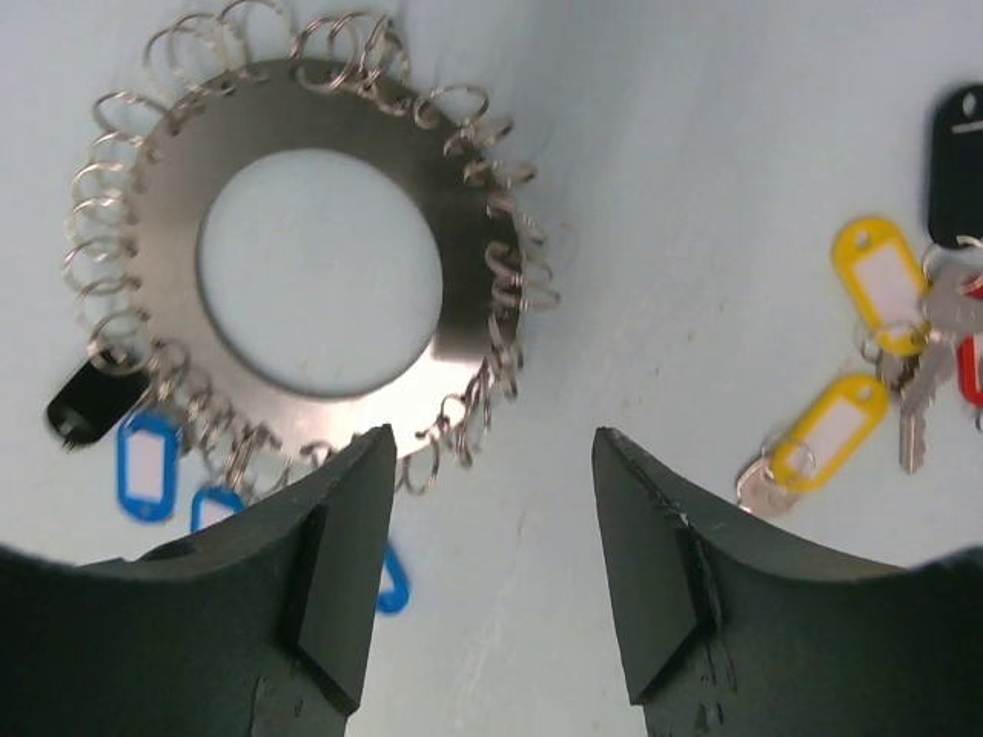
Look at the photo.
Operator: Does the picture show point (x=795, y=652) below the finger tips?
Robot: yes
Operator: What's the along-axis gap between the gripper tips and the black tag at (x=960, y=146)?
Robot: 3.3 in
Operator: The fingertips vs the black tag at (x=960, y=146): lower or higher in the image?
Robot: lower
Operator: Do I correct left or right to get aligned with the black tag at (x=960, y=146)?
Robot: right
